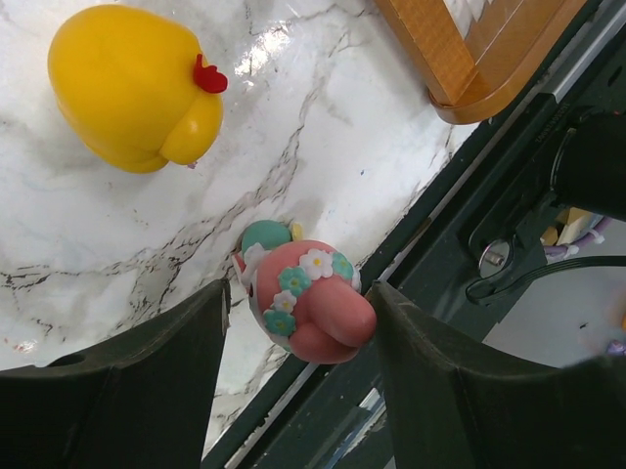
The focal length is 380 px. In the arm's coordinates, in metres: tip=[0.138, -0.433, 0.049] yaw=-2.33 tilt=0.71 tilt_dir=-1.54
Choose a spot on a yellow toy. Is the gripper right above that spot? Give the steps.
Yellow toy: pixel (138, 88)
Going straight down, the gripper lands at: (299, 287)
Gap right in the image ≈ -0.049 m
Gap up in the image ≈ 0.073 m
Image right, in the arm's axes = (cos(yaw), sin(yaw)) = (cos(-2.33), sin(-2.33)) = (-0.688, -0.725)
Image up, in the arm's axes = (-sin(yaw), cos(yaw)) = (0.725, -0.688)
Move = gap right × image right + gap up × image up = -0.049 × (-0.688, -0.725) + 0.073 × (0.725, -0.688) = (0.087, -0.015) m
New position = tip + move = (0.138, -0.433) + (0.087, -0.015) = (0.225, -0.448) m
Distance to move = √(0.087² + (-0.015)²) = 0.088 m
Lined up (within 0.02 m)? 0.088 ≥ 0.02, so no
